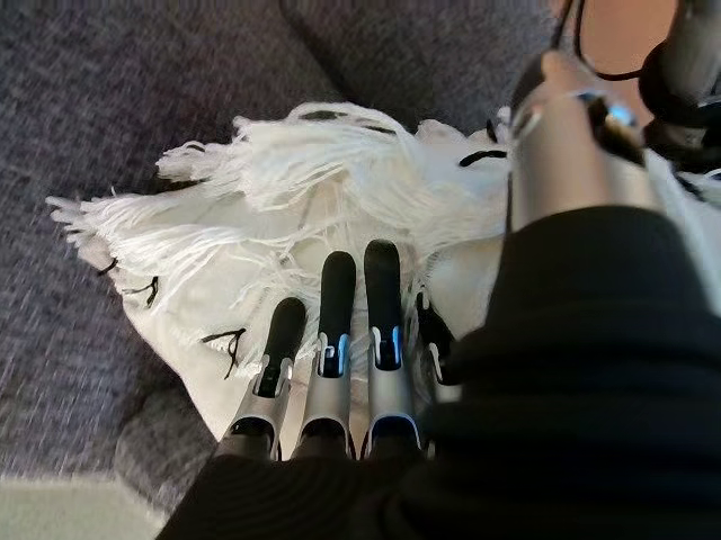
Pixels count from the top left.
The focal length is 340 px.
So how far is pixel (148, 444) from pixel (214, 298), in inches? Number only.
5.7
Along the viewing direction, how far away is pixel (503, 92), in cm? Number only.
53.8
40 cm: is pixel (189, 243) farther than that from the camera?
No.
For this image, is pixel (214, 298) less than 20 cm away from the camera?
Yes.
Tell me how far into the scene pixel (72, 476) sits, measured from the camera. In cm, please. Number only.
22.7
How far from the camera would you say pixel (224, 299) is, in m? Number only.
0.166
